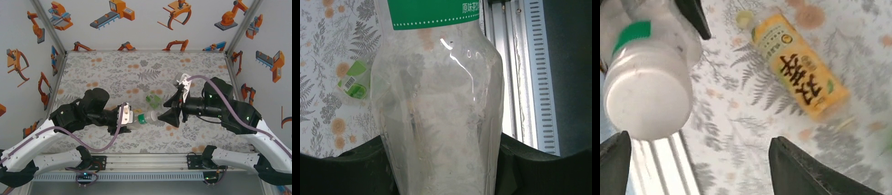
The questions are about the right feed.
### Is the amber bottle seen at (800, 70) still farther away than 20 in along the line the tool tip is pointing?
No

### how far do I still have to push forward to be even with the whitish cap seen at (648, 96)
Approx. 1.6 cm

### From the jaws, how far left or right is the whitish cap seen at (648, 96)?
2.2 cm left

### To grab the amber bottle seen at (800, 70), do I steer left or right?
Right

